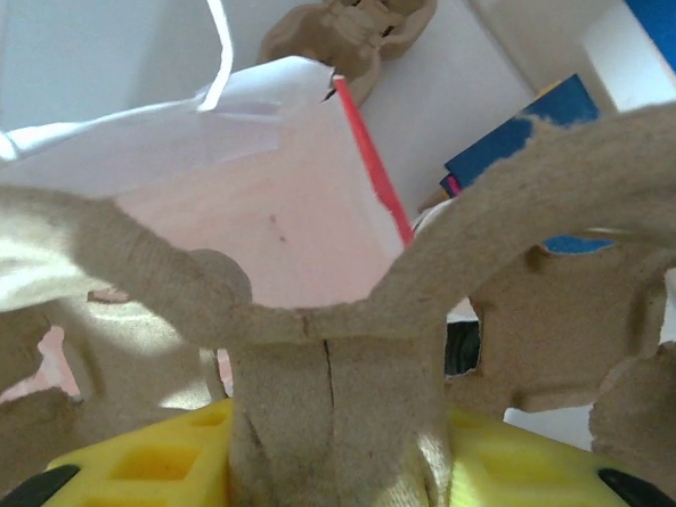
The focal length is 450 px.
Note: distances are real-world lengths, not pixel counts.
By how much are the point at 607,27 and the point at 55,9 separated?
564mm

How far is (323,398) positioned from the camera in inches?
2.50

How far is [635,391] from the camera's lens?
0.091 m

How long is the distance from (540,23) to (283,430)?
0.612m

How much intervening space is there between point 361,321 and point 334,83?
17.3cm

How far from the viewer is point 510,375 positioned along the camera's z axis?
0.092m

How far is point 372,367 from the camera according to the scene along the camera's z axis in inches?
2.51

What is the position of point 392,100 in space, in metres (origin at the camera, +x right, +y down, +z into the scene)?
(0.062, -0.174, 0.512)

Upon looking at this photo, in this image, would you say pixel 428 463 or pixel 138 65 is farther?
pixel 138 65

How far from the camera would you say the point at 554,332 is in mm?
91

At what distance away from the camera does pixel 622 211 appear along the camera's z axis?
0.066 metres

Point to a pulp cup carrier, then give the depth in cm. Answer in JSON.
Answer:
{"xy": [311, 327], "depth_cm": 6.1}

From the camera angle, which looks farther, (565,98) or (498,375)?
(565,98)

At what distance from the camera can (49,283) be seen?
7.1 cm

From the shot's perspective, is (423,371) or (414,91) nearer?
(423,371)

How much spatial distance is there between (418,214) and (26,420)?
43.6cm

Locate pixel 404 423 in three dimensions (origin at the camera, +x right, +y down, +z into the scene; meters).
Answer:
(0.009, 0.024, 0.063)

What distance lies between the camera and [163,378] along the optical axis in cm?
9.4
